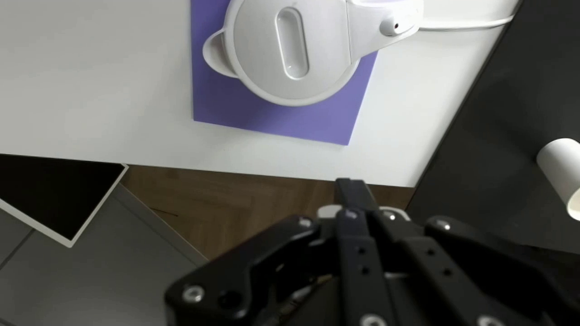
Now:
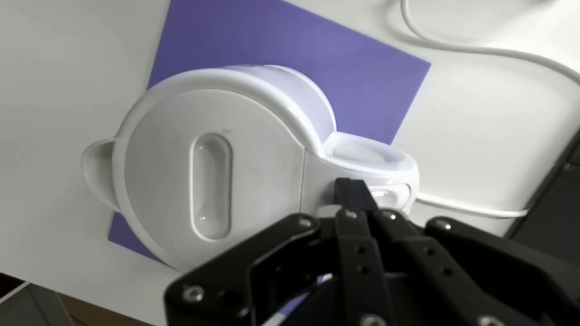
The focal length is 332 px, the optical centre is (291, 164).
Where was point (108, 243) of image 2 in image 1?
[193, 123]
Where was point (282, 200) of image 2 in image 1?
[337, 41]
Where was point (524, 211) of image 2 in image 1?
[510, 17]
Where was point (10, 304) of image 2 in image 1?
[105, 211]
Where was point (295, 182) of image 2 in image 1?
[343, 27]
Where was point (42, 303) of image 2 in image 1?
[127, 206]
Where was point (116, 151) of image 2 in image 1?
[227, 37]
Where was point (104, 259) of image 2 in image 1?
[195, 137]
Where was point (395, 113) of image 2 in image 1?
out of view
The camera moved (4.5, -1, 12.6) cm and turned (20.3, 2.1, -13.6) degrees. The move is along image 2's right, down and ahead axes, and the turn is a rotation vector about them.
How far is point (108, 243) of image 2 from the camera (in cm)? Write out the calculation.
Same point in image 1: (193, 123)
Lens distortion: small
With the camera's turn undone = (193, 123) rotated by (-20.3, -2.1, 13.6) degrees = (177, 217)
Disparity in x = 177 - 108 = 69 px
Pixels from centre = 177 - 291 = -114 px
Depth = (focal length · move right - pixels from centre · move ahead) / disparity = (332 · 4.5 - (-114) · 12.6) / 69 = (1494 - (-1436.4)) / 69 = 2930.4 / 69 = 42.5 cm
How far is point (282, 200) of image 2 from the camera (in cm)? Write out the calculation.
Same point in image 1: (337, 41)
Lens distortion: small
With the camera's turn undone = (337, 41) rotated by (-20.3, -2.1, 13.6) degrees = (335, 175)
Disparity in x = 335 - 282 = 53 px
Pixels from centre = 335 - 291 = 44 px
Depth = (focal length · move right - pixels from centre · move ahead) / disparity = (332 · 4.5 - 44 · 12.6) / 53 = (1494 - 554.4) / 53 = 939.6 / 53 = 17.7 cm
